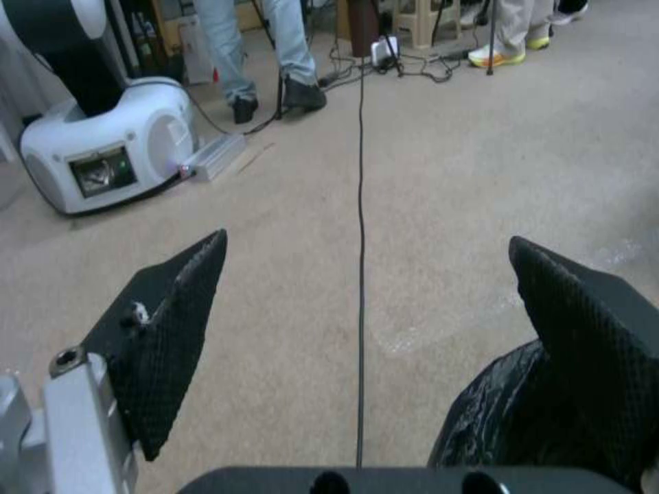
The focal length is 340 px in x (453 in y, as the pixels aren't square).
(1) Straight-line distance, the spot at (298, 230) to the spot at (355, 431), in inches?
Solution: About 17.6 in.
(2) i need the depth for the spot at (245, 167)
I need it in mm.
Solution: Close to 1141 mm.
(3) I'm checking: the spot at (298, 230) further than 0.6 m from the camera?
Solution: Yes
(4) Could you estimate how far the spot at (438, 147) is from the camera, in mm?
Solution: 1052 mm, roughly.
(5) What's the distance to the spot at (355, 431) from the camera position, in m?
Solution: 0.495 m, roughly.
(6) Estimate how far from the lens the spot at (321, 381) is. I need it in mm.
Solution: 560 mm from the camera.
